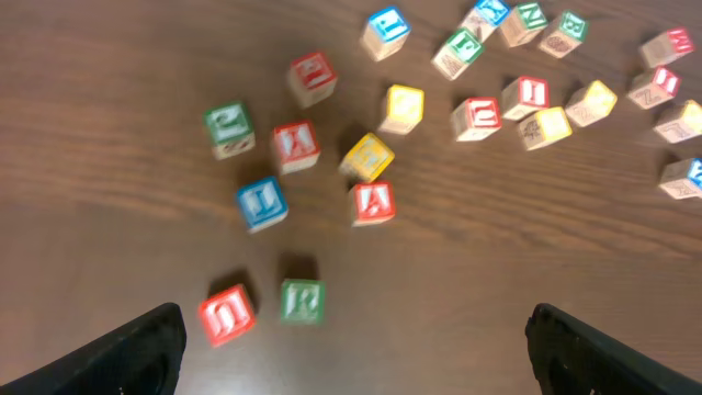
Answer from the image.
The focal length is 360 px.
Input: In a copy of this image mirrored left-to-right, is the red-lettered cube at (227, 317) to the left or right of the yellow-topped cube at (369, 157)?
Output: right
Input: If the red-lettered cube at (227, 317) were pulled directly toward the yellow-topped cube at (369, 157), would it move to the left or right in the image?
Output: right
